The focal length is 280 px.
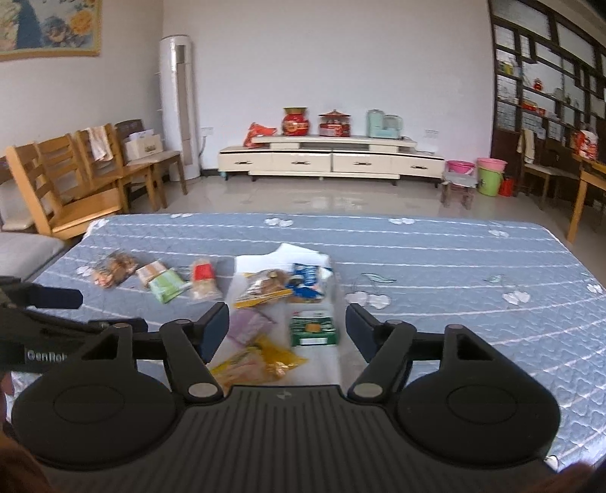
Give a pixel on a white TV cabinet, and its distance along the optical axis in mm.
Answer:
[330, 161], 2508 mm

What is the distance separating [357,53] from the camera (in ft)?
7.125

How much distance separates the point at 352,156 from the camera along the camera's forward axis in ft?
8.038

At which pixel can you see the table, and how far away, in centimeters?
(474, 273), 42.5 centimeters

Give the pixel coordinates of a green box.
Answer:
[313,332]

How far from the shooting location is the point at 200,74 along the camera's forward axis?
2.507 metres

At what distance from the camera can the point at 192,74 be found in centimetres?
251.1

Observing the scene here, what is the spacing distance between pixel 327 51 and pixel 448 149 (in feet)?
5.036

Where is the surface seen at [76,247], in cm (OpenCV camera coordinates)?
(-57.9, 0.3, 56.7)

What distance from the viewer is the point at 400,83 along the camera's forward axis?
2.238m

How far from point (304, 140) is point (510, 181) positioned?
2163 millimetres

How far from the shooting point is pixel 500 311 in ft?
1.099

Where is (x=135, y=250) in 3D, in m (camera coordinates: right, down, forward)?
(-0.354, 0.009, 0.540)

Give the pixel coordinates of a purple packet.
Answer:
(250, 326)

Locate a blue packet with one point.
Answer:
[307,277]

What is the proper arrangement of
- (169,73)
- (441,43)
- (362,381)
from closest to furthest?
(362,381), (441,43), (169,73)

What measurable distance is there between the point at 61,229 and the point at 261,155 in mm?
2033

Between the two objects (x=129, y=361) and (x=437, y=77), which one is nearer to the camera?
(x=129, y=361)

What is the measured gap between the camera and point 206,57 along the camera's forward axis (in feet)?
7.882

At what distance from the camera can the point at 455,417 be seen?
0.144ft

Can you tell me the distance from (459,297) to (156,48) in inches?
137.32

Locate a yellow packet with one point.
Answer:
[265, 362]

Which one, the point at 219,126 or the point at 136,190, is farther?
the point at 219,126
